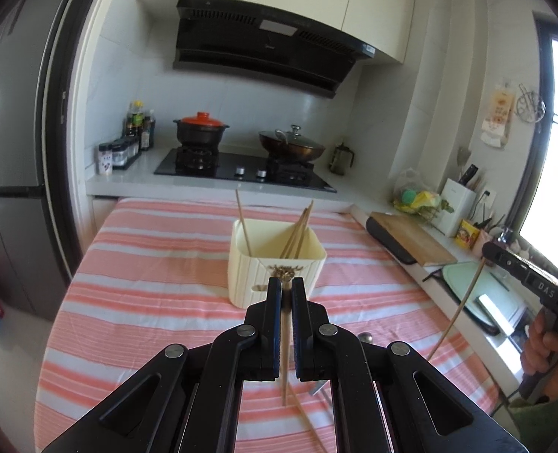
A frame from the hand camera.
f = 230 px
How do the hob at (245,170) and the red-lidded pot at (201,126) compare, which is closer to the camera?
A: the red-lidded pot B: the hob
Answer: A
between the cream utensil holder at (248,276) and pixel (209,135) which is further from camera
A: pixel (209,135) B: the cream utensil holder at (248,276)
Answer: A
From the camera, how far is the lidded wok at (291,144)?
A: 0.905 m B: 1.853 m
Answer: A
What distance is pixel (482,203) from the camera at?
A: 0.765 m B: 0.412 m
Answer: A
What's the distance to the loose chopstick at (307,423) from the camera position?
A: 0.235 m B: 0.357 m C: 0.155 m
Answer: A
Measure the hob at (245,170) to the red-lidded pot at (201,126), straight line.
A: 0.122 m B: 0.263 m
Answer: B
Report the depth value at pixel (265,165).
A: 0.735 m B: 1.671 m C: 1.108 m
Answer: C
